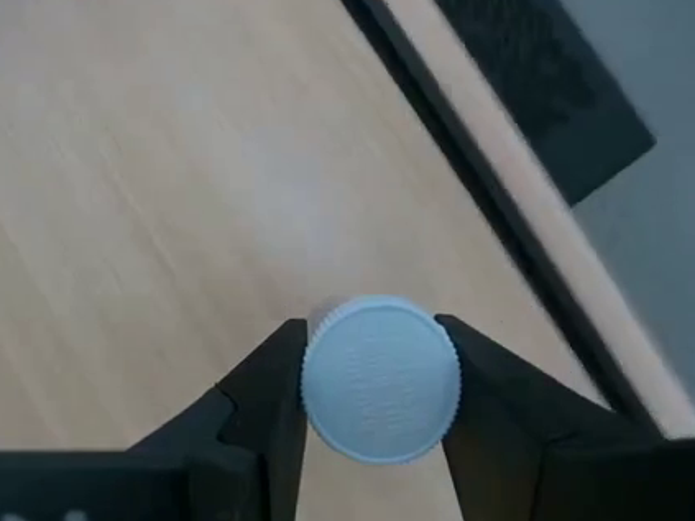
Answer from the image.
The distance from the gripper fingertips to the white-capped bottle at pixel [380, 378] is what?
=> Approx. 2.7 centimeters
